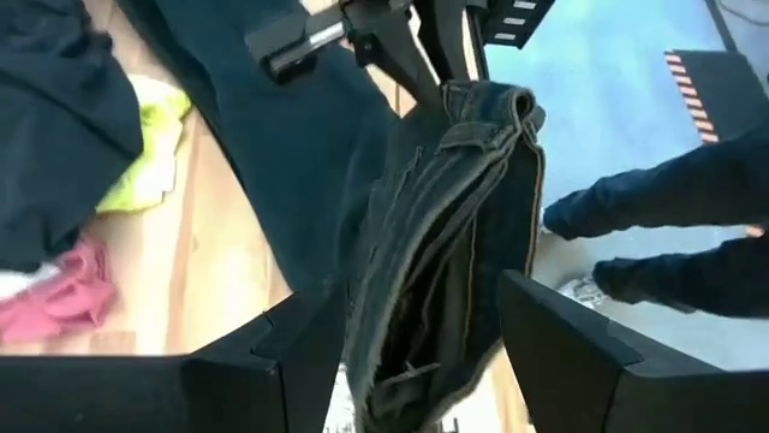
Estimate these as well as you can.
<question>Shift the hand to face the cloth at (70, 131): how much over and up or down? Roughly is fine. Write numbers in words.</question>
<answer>left by thirty-three centimetres, then up by one centimetre</answer>
